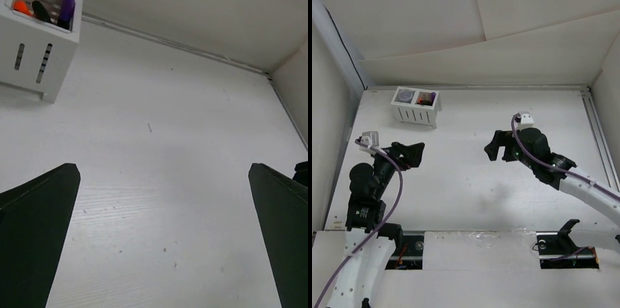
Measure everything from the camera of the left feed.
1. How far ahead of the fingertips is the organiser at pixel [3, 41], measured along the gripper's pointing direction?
23.9cm
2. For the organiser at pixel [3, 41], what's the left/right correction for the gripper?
20.9cm left
